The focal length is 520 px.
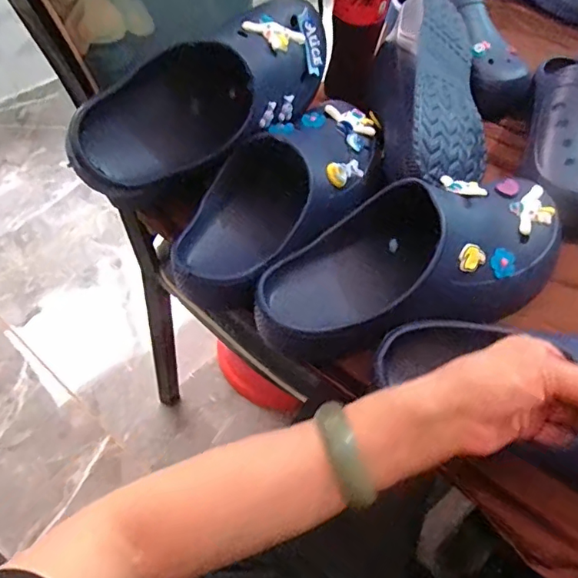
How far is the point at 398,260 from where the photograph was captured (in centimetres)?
50.4

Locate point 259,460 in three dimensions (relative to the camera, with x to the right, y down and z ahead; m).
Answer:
(-0.018, 0.107, 0.325)

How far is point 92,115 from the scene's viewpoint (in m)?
0.459

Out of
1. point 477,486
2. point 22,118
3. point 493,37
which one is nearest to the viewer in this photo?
point 477,486

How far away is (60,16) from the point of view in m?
0.476

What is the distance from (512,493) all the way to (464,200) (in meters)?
0.246

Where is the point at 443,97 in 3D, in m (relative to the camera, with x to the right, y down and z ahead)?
(0.164, -0.204, 0.550)

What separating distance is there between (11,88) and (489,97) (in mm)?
1605

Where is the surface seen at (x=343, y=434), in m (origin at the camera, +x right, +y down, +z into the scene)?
(0.034, 0.090, 0.322)

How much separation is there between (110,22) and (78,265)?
2.815 ft

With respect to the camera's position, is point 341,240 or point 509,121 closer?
point 341,240

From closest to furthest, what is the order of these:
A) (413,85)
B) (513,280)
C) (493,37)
(513,280) < (413,85) < (493,37)

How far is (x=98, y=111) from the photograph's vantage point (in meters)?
0.463

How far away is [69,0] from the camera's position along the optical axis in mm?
467

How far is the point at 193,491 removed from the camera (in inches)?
12.27

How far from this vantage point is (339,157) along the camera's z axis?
0.521 m

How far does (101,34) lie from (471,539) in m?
0.919

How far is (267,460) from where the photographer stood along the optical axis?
32.5 cm

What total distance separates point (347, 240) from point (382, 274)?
0.168 feet

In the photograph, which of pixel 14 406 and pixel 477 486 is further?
pixel 14 406

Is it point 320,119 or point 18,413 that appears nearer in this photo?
point 320,119

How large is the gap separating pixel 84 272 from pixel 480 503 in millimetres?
1108

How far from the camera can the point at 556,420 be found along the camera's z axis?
13.65 inches
